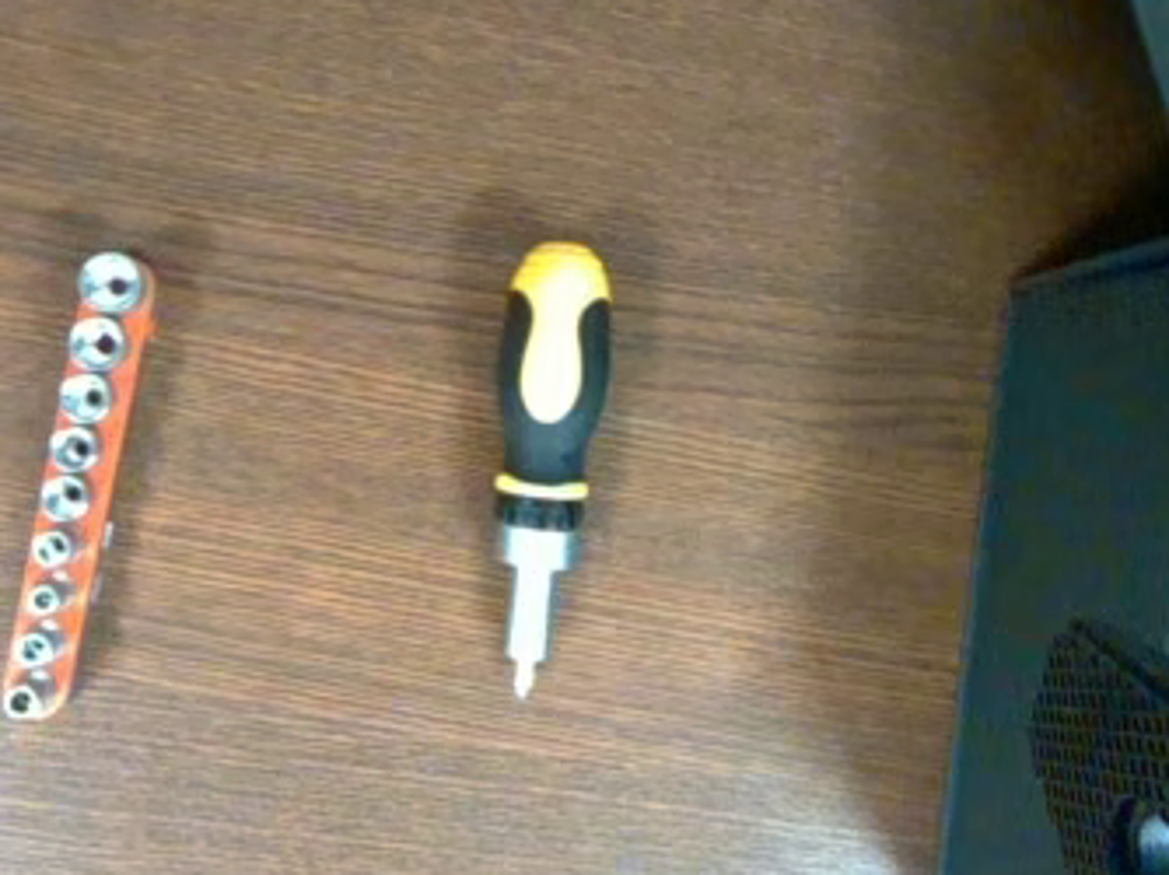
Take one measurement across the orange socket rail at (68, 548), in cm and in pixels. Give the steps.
Real size ~ 11.9 cm
Edges: (36, 719), (125, 252)
Apparent size = sqrt((125 - 36)**2 + (719 - 252)**2) = 475 px
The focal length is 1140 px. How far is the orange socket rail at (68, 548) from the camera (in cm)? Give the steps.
Depth = focal length * real size / apparent size = 1140 * 11.9 / 475 = 28.6 cm
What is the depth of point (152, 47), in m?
0.323
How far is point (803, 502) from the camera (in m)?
0.323
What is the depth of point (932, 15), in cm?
34.6
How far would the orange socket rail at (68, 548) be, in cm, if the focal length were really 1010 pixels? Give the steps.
Depth = focal length * real size / apparent size = 1010 * 11.9 / 475 = 25.3 cm
